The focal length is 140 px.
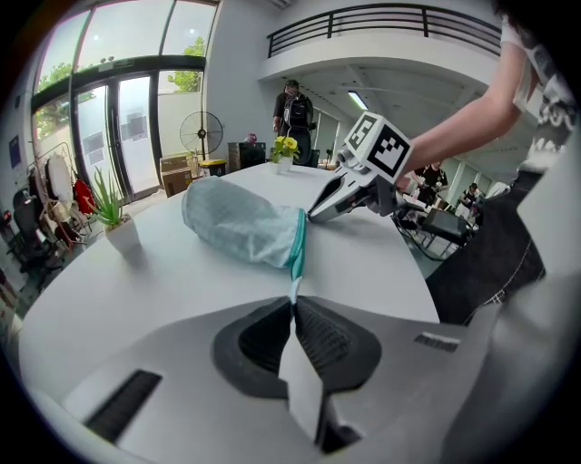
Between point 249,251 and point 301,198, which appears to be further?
point 301,198

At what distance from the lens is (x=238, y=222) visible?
17.2cm

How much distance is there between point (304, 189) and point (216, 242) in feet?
1.060

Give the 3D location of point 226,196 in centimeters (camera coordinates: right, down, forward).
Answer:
(-9.3, -4.8, 18.3)

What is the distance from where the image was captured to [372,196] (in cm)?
19.9

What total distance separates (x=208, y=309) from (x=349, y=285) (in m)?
0.156

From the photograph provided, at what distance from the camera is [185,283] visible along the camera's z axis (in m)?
0.125

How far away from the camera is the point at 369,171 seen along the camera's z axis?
0.549ft

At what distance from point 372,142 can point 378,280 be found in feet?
0.576

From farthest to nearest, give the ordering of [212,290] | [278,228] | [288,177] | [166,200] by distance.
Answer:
1. [288,177]
2. [166,200]
3. [278,228]
4. [212,290]

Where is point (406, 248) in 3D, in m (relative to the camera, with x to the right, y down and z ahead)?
(0.221, 0.037, 0.216)

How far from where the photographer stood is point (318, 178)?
1.817 feet

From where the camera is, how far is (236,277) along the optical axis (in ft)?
0.469

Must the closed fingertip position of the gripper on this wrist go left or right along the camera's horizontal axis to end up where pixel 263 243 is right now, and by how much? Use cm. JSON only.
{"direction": "left", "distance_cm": 4.1}

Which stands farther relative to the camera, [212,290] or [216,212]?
[216,212]

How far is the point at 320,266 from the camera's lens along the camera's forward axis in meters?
0.170

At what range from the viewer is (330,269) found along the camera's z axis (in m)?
0.168

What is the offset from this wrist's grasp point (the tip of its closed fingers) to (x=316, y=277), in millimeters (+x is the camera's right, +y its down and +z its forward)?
(22, 4, 46)

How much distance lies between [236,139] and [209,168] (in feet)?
3.450

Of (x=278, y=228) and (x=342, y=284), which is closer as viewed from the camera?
(x=342, y=284)

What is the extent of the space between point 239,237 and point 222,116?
3.196 m

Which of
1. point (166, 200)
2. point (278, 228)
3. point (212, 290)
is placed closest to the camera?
point (212, 290)

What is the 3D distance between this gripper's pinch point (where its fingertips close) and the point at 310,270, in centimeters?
5.6

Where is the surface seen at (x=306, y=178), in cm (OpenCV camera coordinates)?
(6.1, -20.5, 52.9)

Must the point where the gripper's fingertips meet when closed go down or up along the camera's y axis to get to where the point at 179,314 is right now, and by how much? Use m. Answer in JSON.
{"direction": "down", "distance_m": 0.028}

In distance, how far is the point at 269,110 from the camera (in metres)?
2.570

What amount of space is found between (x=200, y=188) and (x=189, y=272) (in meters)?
0.111
